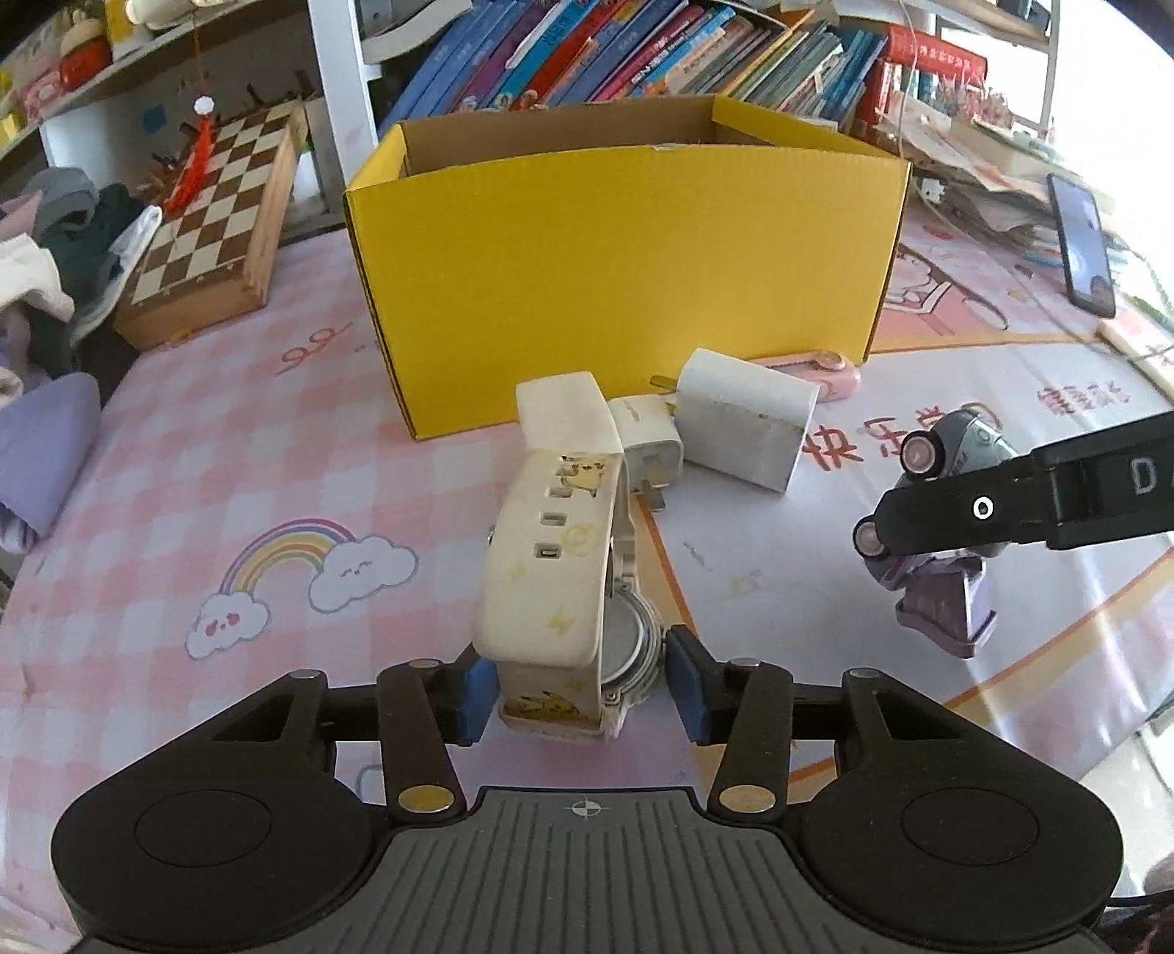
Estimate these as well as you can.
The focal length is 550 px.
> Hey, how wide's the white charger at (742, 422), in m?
Somewhere near 0.05 meters.
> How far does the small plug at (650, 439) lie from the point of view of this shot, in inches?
Roughly 8 inches from the viewpoint.
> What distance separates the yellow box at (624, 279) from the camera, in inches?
8 inches or so.
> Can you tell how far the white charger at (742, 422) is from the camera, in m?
It's 0.19 meters away.
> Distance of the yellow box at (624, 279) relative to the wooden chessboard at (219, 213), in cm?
It comes to 39 centimeters.
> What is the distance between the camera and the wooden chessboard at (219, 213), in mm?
I'd estimate 341 millimeters.
